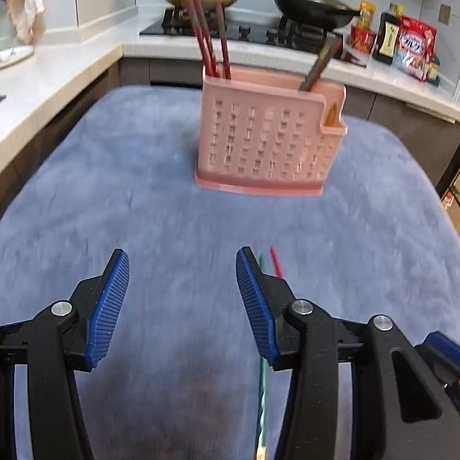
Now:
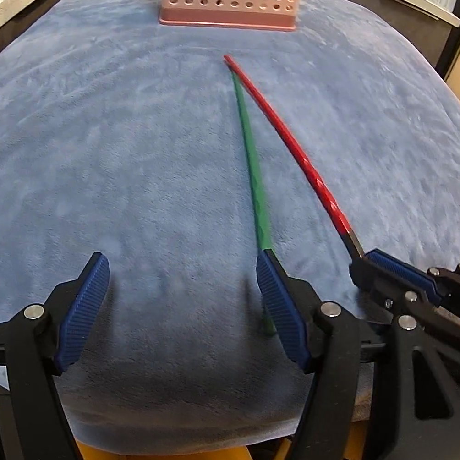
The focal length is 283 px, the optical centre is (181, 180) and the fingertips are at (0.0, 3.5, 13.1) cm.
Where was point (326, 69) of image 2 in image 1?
[343, 250]
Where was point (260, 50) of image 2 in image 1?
[287, 234]
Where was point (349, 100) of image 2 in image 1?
[356, 288]
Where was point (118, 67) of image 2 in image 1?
[155, 251]
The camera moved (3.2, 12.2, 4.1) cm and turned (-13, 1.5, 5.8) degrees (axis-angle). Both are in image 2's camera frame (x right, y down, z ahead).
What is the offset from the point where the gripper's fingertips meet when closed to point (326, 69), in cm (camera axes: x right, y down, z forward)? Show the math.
Match in image 1: (343, 250)
Lens distortion: too large to triangulate
Depth by eye ≈ 26.7 cm
Right of the camera ≈ 16.2 cm
Down from the camera ≈ -12.3 cm
From the fingertips = (right, down, depth) - fingertips = (16.2, -12.3, 26.7) - (0.0, 3.5, 13.1) = (16.2, -15.8, 13.6) cm
Is that point where the fingertips would close? no
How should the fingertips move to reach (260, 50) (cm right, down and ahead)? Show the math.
Match in image 1: (287, 234)
Lens distortion: too large to triangulate
Depth by eye ≈ 28.4 cm
Right of the camera ≈ 9.0 cm
Down from the camera ≈ -14.5 cm
From the fingertips = (right, down, depth) - fingertips = (9.0, -14.5, 28.4) - (0.0, 3.5, 13.1) = (9.0, -18.0, 15.3) cm
Is that point where the fingertips would close? no
